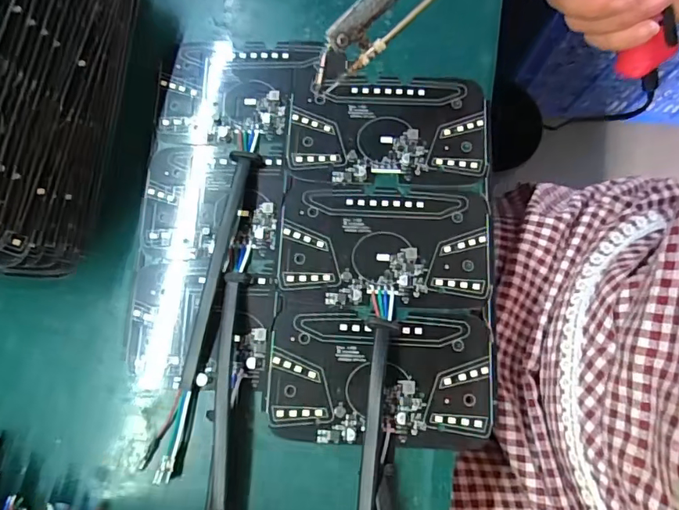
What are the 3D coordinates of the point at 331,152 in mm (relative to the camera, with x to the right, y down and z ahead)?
(-5, -68, 327)

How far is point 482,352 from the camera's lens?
293mm

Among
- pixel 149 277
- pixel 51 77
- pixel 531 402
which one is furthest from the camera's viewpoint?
pixel 531 402

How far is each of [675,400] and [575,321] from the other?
121 mm

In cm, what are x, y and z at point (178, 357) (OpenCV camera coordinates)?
(-9.7, 6.2, 30.0)

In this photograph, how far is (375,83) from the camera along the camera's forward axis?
336 millimetres

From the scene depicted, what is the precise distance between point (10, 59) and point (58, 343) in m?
0.162

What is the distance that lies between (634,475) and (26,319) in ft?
1.200

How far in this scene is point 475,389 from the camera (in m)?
0.290

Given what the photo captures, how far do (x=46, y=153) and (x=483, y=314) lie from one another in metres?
0.271

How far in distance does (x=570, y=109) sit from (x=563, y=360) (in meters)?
0.889

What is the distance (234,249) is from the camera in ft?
1.038

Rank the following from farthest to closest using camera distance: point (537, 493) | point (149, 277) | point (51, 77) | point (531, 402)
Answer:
point (531, 402) → point (537, 493) → point (149, 277) → point (51, 77)

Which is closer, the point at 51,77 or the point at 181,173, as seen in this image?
the point at 51,77

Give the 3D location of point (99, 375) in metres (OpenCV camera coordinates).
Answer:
(-0.145, 0.072, 0.299)

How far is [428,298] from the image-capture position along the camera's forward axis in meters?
0.303

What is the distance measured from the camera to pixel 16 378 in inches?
11.73

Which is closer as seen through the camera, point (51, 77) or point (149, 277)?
point (51, 77)

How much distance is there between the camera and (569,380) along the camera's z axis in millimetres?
354

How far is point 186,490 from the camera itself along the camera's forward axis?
0.290 meters

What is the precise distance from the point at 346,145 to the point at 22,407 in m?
0.256

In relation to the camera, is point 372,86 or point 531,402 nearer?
point 372,86

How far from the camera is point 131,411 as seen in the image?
295 mm
